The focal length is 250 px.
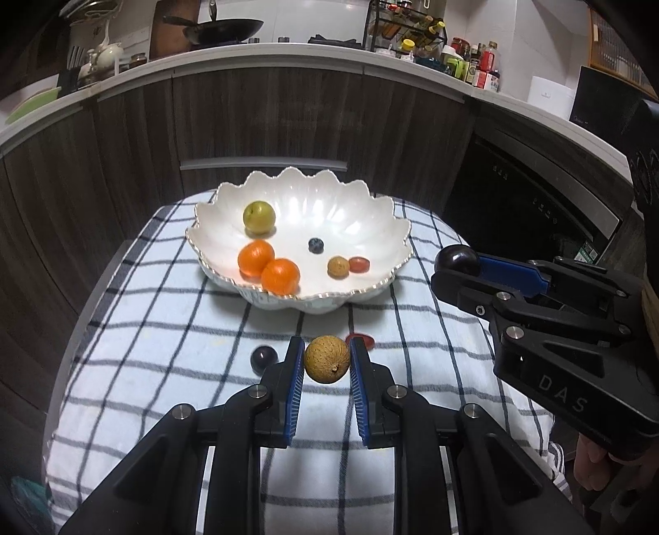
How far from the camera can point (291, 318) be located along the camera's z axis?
0.276m

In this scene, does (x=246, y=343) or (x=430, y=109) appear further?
(x=430, y=109)

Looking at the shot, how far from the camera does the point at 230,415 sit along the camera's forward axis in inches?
2.43

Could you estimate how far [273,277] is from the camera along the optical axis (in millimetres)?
260

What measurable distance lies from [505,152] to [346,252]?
0.593m

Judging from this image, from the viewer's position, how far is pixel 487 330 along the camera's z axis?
10.88 inches

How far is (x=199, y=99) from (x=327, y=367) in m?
0.836

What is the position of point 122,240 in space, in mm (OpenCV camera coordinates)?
(-933, -180, 873)

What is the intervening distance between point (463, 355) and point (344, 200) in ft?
0.962

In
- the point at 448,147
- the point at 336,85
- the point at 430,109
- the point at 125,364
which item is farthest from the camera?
the point at 448,147

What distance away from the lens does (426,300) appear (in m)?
0.314

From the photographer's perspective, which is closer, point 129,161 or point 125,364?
point 125,364

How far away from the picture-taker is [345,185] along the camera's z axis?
0.398m

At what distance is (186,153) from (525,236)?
1.038m

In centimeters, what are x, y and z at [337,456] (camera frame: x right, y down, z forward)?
(0.9, 14.8, 17.6)

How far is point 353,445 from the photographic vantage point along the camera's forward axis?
18.4 centimetres

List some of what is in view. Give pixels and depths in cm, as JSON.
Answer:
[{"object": "checked cloth", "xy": [165, 371], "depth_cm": 20.5}, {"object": "white scalloped bowl", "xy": [214, 214], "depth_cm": 32.1}, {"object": "oven door", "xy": [536, 206], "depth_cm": 43.5}, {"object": "tan round fruit", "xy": [326, 359], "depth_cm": 10.5}]

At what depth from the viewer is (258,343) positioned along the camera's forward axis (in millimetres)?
249
